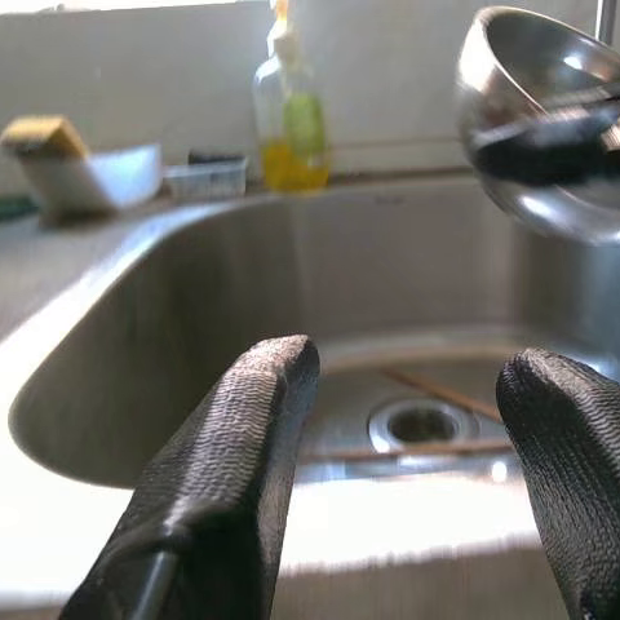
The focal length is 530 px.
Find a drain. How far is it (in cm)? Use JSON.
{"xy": [399, 425], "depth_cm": 50.7}
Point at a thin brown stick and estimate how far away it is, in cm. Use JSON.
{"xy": [408, 380], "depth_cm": 55.9}
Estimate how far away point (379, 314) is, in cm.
59.0
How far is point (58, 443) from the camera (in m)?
0.222
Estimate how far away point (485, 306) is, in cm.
58.3
